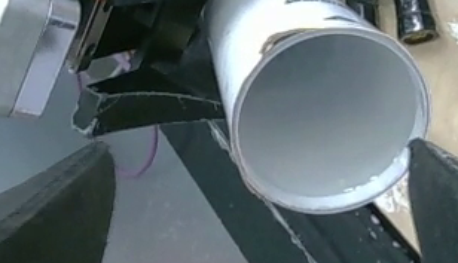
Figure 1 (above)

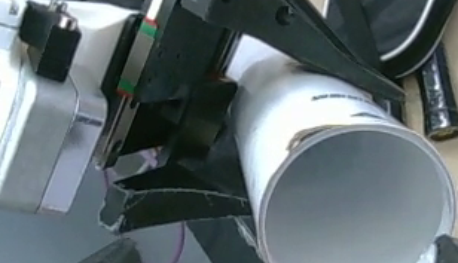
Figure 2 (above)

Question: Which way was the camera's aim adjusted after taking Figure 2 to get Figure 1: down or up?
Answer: down

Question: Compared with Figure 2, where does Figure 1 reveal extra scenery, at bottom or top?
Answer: bottom

